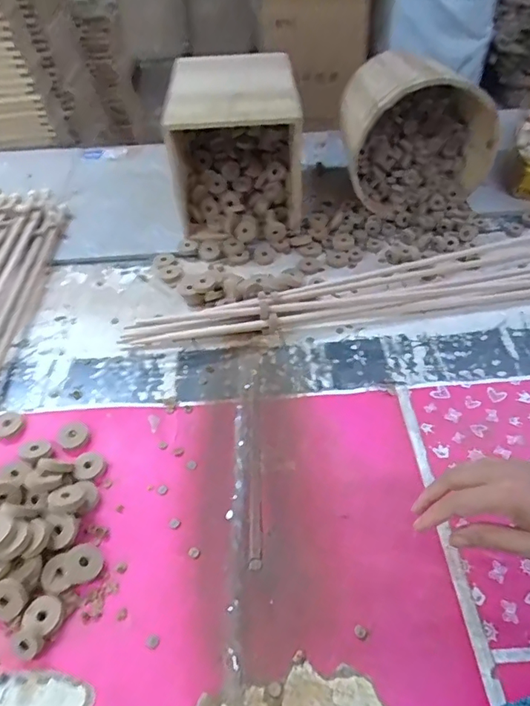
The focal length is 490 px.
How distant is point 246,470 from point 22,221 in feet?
1.970

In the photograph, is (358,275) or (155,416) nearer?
(155,416)

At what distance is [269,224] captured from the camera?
0.812 metres

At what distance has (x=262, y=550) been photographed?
486 mm

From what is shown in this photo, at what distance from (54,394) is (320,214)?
529mm

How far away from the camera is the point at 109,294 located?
76.9 cm

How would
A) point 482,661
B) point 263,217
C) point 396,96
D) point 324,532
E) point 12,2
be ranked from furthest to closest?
point 12,2 → point 263,217 → point 396,96 → point 324,532 → point 482,661

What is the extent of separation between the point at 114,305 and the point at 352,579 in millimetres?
514

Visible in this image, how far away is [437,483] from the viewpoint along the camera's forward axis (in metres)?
0.437

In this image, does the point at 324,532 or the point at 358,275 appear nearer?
the point at 324,532

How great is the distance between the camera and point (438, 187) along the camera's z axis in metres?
0.830

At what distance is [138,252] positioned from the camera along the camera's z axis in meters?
0.828

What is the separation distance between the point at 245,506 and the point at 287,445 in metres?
0.085

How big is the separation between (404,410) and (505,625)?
0.776 feet

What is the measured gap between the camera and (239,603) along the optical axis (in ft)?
1.495

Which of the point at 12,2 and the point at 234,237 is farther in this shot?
the point at 12,2

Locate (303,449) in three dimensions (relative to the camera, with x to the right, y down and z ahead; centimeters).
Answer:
(4.4, 11.0, 55.9)

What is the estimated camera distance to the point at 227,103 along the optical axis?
70.9 cm

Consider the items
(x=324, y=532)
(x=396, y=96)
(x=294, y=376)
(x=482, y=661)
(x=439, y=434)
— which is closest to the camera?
(x=482, y=661)

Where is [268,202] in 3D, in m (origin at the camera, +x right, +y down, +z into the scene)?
(0.006, -0.259, 0.842)

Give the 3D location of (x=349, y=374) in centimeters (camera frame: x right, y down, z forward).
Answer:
(10.9, 2.8, 63.3)

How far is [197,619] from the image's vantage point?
1.477 ft

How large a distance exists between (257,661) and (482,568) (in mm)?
227
